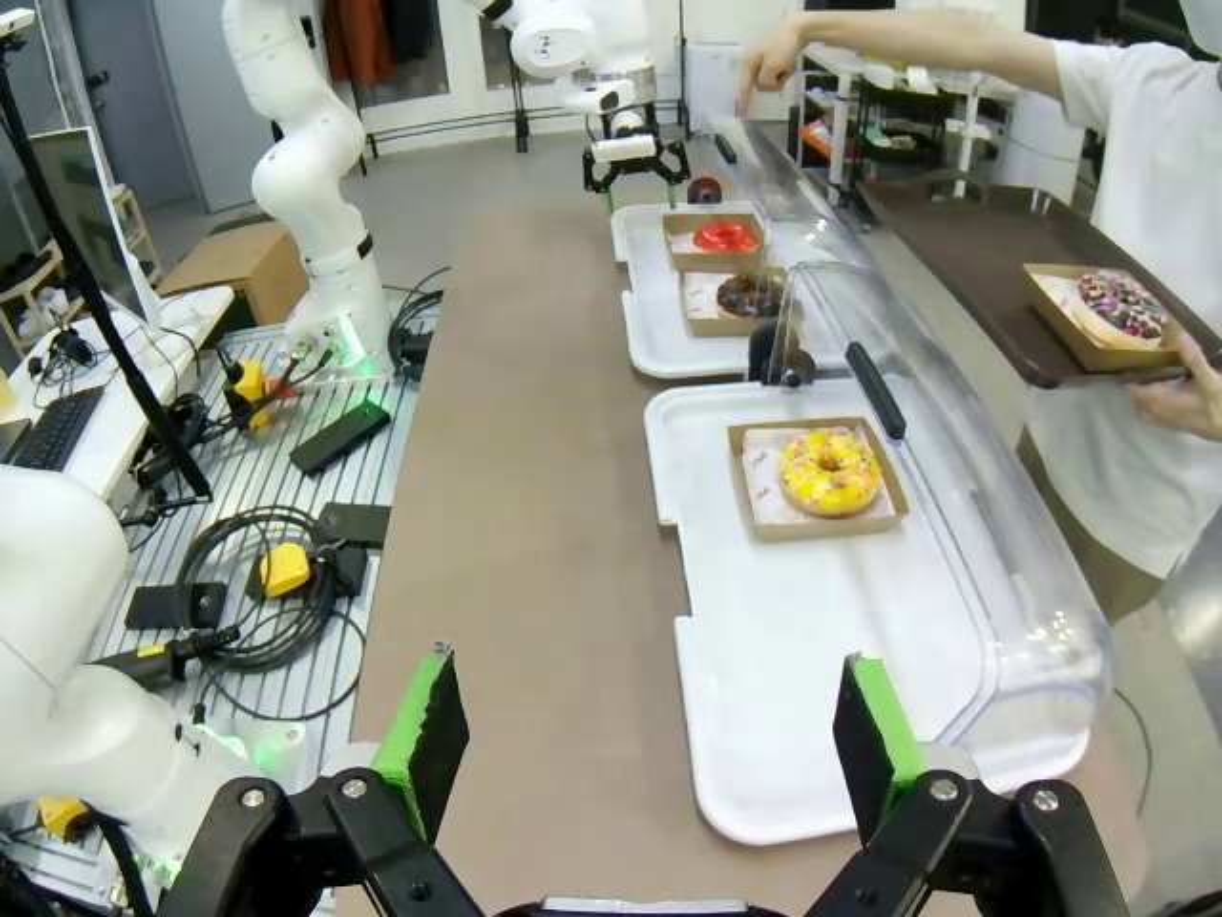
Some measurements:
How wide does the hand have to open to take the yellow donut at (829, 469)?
93 mm

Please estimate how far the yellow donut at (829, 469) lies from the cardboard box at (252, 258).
2595 mm

